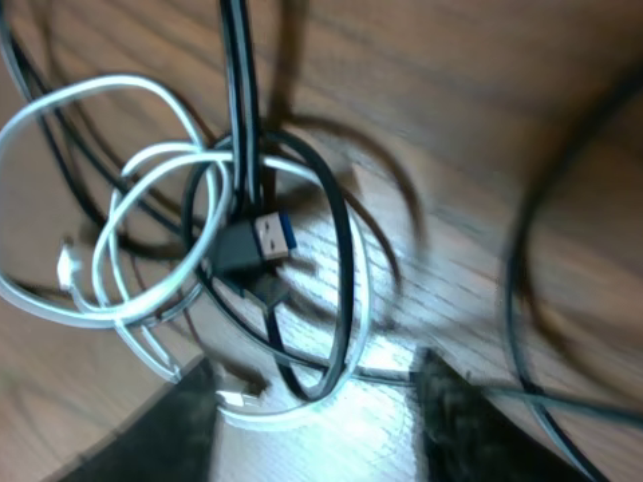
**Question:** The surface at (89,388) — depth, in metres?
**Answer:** About 0.251 m from the camera.

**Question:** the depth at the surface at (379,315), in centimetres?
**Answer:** Estimated at 15.7 cm.

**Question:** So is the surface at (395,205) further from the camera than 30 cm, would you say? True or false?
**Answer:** false

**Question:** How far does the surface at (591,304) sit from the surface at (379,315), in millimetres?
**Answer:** Best guess: 65 mm.

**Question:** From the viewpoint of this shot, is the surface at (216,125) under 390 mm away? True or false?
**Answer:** true

